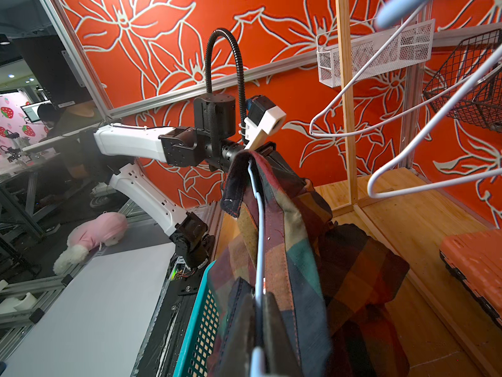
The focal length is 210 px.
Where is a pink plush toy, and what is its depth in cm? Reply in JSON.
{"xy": [105, 229], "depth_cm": 78.3}
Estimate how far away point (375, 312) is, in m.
0.300
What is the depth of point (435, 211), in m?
0.587
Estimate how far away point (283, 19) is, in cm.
62.6
